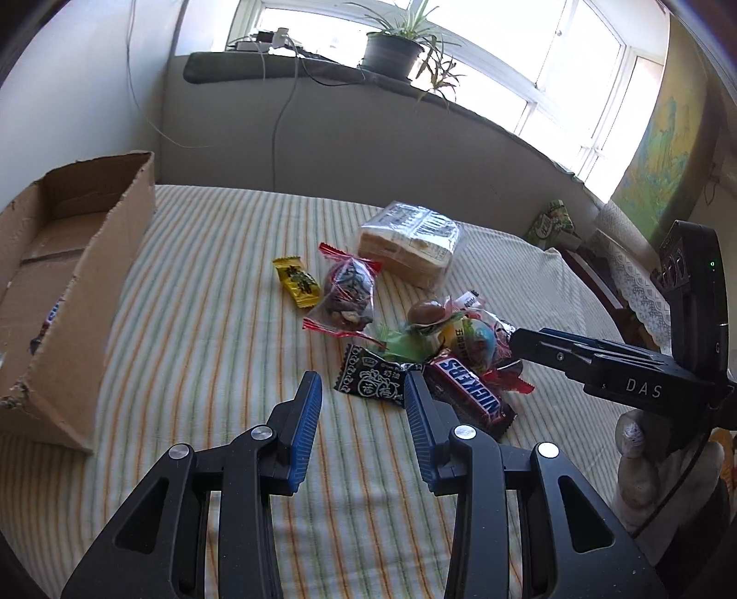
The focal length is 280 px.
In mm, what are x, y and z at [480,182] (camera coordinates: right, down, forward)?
(342, -359, 721)

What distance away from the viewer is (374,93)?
1.633 feet

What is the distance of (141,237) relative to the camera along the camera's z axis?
0.188 metres

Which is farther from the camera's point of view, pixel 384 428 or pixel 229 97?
pixel 229 97

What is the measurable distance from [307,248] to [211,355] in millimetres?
133

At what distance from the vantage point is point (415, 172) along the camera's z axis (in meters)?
0.662

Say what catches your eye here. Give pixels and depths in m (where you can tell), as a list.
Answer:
- cardboard box (69, 286)
- striped cloth (207, 300): 0.174 m

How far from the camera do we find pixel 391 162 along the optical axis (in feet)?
2.072

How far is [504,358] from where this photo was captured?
0.582 feet

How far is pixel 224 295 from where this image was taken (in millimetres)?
181

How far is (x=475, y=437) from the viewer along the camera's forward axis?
0.072 meters

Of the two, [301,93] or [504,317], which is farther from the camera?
[301,93]

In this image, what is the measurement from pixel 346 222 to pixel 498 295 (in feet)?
0.602

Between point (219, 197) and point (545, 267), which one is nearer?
point (219, 197)

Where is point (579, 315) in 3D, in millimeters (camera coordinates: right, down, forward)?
(312, 14, 322)

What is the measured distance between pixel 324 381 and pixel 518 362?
0.133 metres

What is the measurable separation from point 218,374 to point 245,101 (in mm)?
595

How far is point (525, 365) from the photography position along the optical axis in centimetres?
21.9
